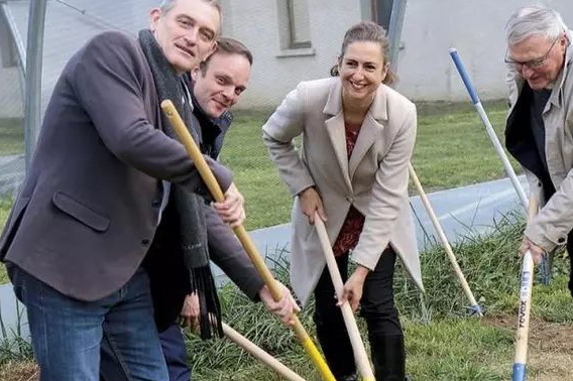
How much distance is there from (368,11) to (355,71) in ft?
10.5

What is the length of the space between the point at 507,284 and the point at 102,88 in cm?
395

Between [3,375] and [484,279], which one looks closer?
[3,375]

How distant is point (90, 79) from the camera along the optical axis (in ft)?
8.41

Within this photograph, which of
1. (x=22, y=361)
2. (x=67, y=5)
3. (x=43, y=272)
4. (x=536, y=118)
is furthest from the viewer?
(x=67, y=5)

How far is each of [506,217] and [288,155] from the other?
122 inches

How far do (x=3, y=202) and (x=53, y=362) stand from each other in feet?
9.07

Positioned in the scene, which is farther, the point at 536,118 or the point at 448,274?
the point at 448,274

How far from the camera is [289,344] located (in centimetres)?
498

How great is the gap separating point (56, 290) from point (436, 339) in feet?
9.39

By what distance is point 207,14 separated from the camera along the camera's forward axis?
275cm

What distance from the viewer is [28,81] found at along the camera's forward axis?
14.9 ft

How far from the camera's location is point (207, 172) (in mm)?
2673

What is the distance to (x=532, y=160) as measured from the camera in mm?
3993

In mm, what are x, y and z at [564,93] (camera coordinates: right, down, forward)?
(981, -344, 3539)

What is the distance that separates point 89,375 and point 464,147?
19.6 ft

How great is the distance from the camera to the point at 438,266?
5916mm

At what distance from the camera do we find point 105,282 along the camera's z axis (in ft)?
8.76

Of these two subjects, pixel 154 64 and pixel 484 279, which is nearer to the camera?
pixel 154 64

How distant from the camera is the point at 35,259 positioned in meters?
2.59

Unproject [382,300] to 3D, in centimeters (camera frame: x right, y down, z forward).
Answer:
(38, 44, 401)

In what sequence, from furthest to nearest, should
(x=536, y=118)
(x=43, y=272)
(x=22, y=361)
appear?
1. (x=22, y=361)
2. (x=536, y=118)
3. (x=43, y=272)

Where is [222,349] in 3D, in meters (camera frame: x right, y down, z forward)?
(-0.31, 0.76, 4.82)
